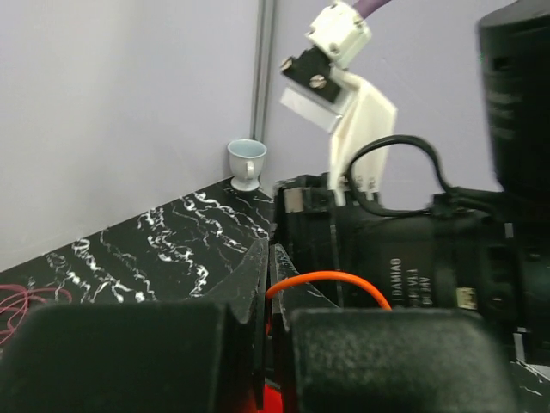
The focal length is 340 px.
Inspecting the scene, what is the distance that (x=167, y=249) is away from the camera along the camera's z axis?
608mm

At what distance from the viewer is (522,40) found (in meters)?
0.073

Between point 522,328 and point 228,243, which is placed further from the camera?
point 228,243

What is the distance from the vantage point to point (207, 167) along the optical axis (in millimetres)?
751

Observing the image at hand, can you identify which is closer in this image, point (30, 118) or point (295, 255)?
point (295, 255)

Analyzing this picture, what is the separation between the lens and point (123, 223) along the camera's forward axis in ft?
2.137

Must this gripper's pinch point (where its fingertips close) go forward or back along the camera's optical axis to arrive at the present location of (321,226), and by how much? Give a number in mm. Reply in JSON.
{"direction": "back", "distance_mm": 19}

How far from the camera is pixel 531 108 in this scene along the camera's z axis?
0.078 metres

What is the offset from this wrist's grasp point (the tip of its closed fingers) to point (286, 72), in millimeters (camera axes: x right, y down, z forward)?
(7, -81, 2)

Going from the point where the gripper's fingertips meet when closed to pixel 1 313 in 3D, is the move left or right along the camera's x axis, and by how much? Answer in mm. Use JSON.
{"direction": "left", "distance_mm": 25}

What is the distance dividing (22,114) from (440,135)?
0.598 m

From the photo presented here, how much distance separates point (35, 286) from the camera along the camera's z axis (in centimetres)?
51.7

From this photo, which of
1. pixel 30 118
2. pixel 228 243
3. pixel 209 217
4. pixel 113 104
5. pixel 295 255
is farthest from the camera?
pixel 209 217

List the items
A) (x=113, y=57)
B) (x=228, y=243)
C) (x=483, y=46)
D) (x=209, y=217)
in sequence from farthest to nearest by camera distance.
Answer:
(x=209, y=217) → (x=228, y=243) → (x=113, y=57) → (x=483, y=46)

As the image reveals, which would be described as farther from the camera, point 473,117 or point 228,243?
point 228,243

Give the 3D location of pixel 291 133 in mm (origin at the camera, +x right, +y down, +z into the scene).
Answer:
(33, -164, 725)

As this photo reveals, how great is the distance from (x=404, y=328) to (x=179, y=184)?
0.717 meters

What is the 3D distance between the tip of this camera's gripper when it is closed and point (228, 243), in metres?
0.500

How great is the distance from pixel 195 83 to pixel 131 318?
650 millimetres

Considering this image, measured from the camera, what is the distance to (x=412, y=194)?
0.576 meters

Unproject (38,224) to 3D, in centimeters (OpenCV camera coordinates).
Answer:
(-38.7, 2.5, 53.8)

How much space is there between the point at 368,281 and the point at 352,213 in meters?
0.029

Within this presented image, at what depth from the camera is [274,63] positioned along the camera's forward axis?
68.3cm

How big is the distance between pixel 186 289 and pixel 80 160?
0.269 m

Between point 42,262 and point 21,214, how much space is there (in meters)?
0.092

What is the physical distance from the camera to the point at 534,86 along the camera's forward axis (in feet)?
0.247

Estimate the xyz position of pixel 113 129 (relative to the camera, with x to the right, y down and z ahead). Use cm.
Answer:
(-26.9, -13.3, 55.1)
